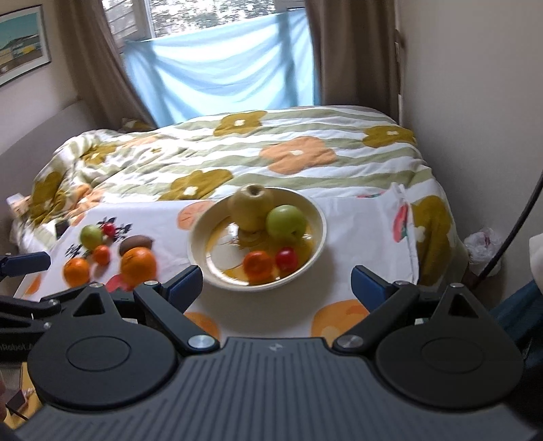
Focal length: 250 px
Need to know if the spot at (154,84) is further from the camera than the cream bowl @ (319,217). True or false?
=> True
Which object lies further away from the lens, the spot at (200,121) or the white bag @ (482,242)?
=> The spot at (200,121)
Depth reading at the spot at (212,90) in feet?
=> Approximately 5.1ft
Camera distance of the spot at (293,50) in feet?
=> Approximately 4.5ft
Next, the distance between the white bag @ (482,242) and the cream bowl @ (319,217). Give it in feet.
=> Approximately 2.1ft
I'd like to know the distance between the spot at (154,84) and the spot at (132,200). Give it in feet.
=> Approximately 3.6ft
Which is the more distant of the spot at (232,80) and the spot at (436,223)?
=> The spot at (232,80)
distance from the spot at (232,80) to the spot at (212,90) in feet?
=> Approximately 0.5ft
